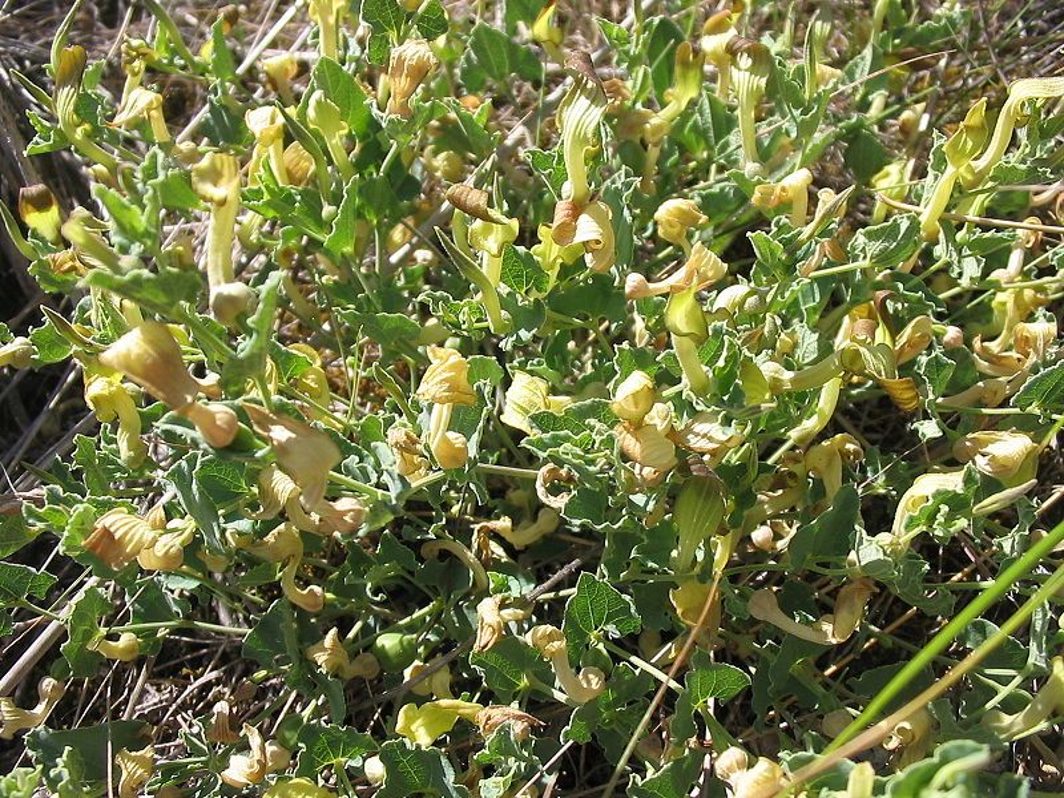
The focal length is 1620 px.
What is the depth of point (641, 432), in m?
0.380
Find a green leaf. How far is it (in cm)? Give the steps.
Position in the image: (150, 286)
Endpoints: (85, 281), (200, 290)
Apparent size = √((200 - 85)² + (290 - 281)²) = 115 px
Real size ≈ 2.3 cm
Distance from the camera = focal length × real size / apparent size = 1620 × 2.3 / 115 = 32.4 cm
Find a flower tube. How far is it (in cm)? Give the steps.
Position in the image: (221, 233)
Endpoints: (214, 153), (229, 325)
Apparent size = √((229 - 214)² + (325 - 153)²) = 173 px
Real size ≈ 3.8 cm
Distance from the camera = focal length × real size / apparent size = 1620 × 3.8 / 173 = 35.6 cm
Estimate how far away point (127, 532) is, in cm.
38.7
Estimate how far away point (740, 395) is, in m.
0.388
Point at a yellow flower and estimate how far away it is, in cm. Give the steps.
Position in the image: (298, 451)
Endpoints: (249, 403), (325, 486)
Apparent size = √((325 - 249)² + (486 - 403)²) = 113 px
Real size ≈ 2.3 cm
Distance from the camera = focal length × real size / apparent size = 1620 × 2.3 / 113 = 33.0 cm
